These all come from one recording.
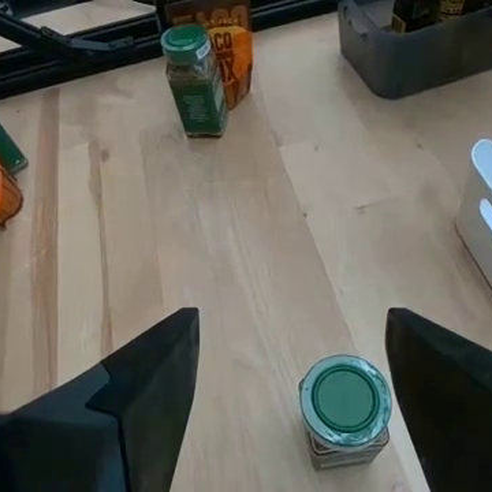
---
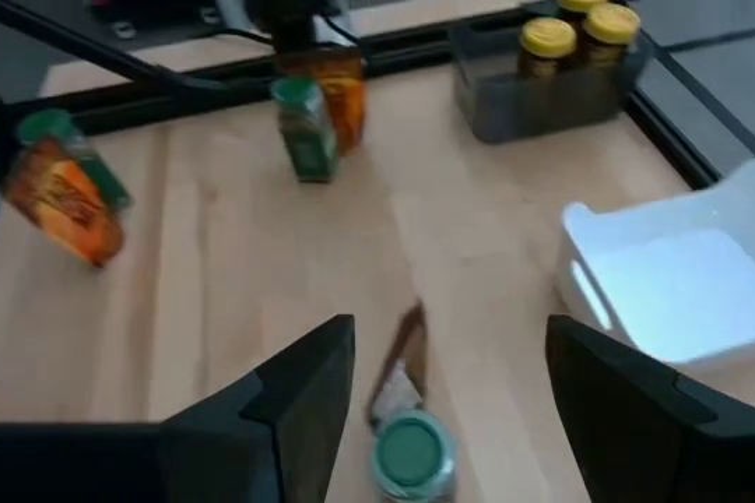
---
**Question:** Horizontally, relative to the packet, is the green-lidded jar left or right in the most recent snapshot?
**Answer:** right

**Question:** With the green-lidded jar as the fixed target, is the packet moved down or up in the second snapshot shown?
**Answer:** down

